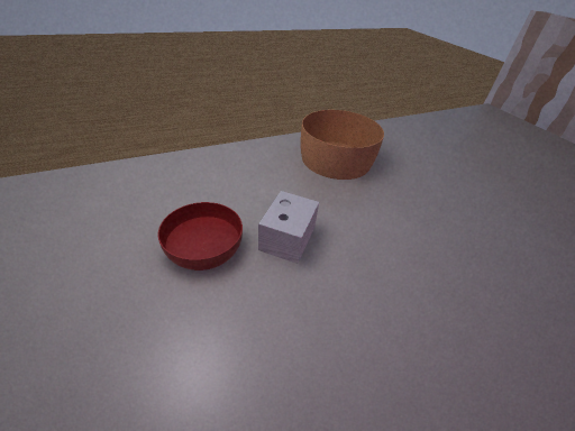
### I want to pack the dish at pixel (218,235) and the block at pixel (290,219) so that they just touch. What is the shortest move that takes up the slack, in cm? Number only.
2.3

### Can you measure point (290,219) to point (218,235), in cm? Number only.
11.2

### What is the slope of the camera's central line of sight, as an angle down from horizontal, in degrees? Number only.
42

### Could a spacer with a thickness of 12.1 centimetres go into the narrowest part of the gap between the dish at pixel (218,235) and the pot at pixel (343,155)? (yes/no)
yes

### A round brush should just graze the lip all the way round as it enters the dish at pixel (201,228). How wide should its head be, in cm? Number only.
11.0

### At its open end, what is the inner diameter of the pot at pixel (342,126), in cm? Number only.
15.6

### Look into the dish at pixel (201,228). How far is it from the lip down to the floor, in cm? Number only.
2.5

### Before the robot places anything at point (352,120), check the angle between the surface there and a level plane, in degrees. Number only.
88

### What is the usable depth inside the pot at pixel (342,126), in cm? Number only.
7.1

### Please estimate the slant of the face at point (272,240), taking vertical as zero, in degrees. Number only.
0

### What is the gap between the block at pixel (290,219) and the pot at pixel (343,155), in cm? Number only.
13.7

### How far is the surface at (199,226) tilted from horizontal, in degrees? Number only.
0

